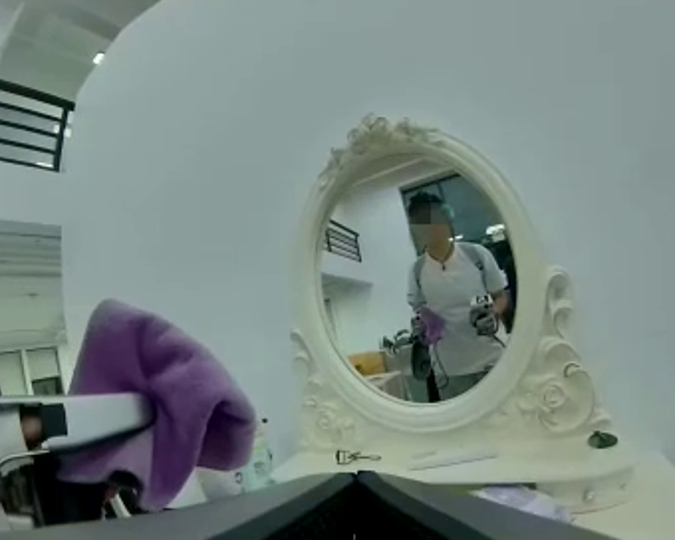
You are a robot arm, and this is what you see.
Question: What's the depth to the spot at column 384, row 344?
A) 407 millimetres B) 674 millimetres
Answer: B

Question: Which one is more in the foreground, the spot at column 497, row 320 or the spot at column 259, row 221?
A) the spot at column 259, row 221 B) the spot at column 497, row 320
Answer: B

Question: Please compute the straight-line distance between the spot at column 384, row 344 and the spot at column 554, row 191.
A) 946 millimetres B) 489 millimetres
Answer: B

Question: How far away from the viewer does the spot at column 554, row 191 sit?
A) 322 millimetres B) 203 millimetres C) 513 millimetres
Answer: C

Question: Give an estimate of the distance between the spot at column 259, row 221 and the spot at column 497, row 320.
A) 382 millimetres B) 1812 millimetres C) 642 millimetres D) 1079 millimetres
Answer: C

Question: What is the depth value of the spot at column 640, row 354?
A) 402 millimetres B) 278 millimetres
Answer: A

Question: I need to know if the spot at column 149, row 461 is closer than 60 millimetres to the camera.
A) No B) Yes
Answer: A

Question: What's the depth to the spot at column 187, row 92?
A) 604 millimetres B) 183 millimetres C) 332 millimetres D) 1098 millimetres
Answer: D

